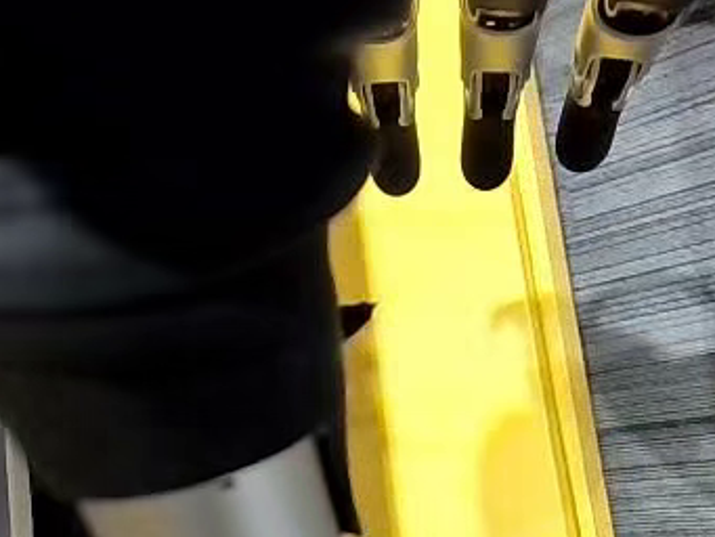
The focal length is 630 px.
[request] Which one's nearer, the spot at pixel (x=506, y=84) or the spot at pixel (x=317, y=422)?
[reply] spot at pixel (x=317, y=422)
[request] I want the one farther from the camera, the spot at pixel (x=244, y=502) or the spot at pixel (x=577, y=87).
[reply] spot at pixel (x=577, y=87)
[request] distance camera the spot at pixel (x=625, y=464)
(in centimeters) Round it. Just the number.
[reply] 55
